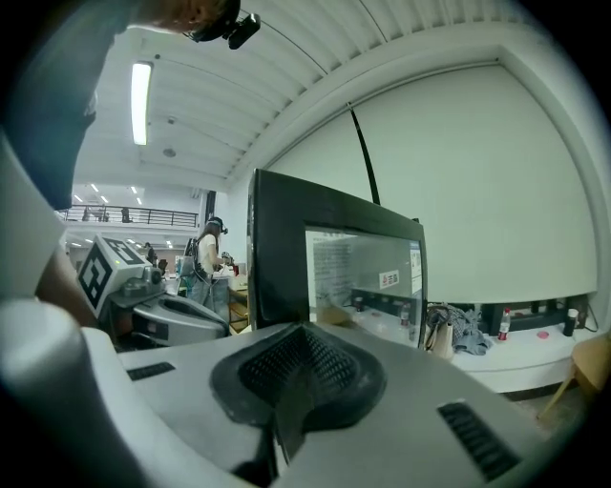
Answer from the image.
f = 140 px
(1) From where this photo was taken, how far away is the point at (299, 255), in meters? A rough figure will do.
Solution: 0.12 m
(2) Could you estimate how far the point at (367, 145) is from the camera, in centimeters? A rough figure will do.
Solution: 106 cm
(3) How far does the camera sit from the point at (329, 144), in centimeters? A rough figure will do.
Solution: 131 cm
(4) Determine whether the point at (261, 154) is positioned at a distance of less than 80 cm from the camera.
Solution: no
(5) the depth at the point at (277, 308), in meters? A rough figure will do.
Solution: 0.11 m
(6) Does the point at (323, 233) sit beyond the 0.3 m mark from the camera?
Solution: no
